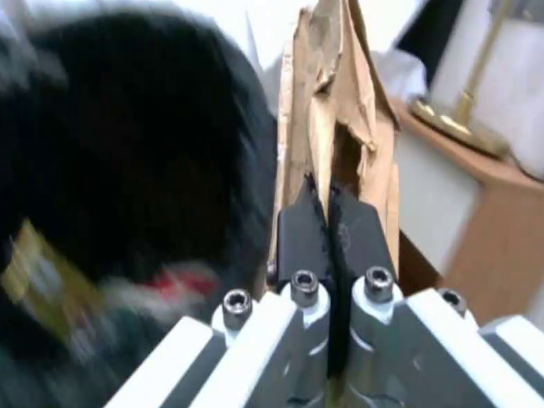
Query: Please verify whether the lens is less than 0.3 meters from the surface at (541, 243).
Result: no
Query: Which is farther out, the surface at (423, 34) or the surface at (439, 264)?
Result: the surface at (423, 34)
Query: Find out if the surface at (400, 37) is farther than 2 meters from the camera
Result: no
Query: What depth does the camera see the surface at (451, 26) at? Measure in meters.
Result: 1.008 meters
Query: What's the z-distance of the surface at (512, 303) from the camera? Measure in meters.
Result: 0.713 meters
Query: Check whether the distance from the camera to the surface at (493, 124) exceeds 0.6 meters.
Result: yes
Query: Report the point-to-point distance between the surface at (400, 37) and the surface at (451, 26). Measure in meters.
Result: 0.161 meters
